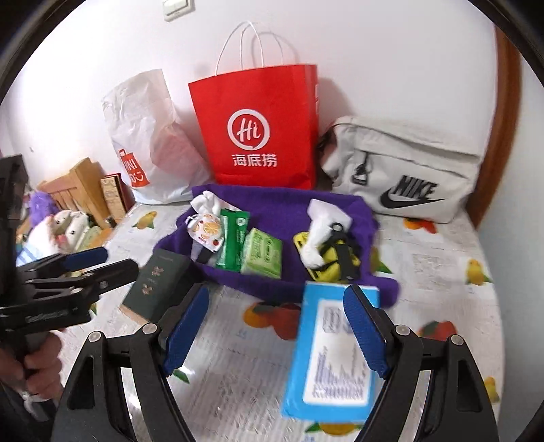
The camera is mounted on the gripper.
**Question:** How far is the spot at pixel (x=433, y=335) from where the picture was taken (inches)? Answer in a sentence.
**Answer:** Looking through the camera, the spot at pixel (x=433, y=335) is about 8.3 inches away.

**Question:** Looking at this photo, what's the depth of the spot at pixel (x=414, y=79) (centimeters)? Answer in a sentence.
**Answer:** The z-distance from the camera to the spot at pixel (x=414, y=79) is 28.7 centimeters.

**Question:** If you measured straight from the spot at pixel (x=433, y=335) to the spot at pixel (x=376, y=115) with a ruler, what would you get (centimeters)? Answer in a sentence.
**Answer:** The vector from the spot at pixel (x=433, y=335) to the spot at pixel (x=376, y=115) has a length of 44.4 centimeters.

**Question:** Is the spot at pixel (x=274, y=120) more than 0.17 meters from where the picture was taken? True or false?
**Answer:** True

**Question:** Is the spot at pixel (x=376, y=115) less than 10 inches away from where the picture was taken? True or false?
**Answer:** False

